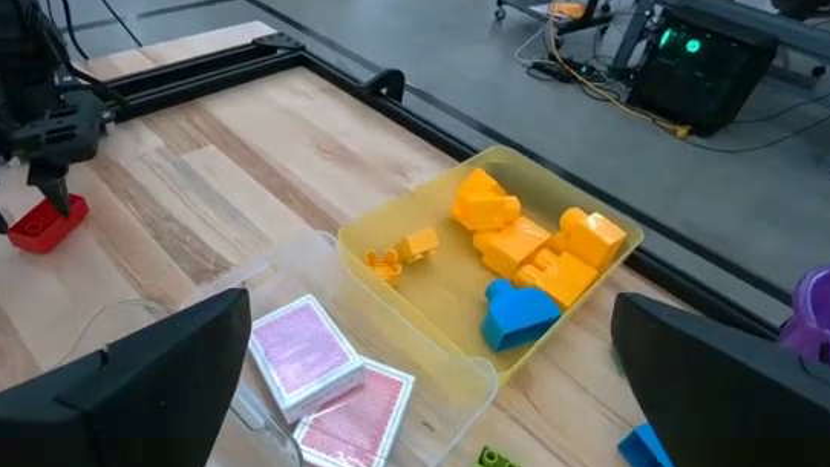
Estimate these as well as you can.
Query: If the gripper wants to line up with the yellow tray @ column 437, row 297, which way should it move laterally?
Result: right
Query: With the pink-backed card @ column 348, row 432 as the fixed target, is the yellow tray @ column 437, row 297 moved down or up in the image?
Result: down
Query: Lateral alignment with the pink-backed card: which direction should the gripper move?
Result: left
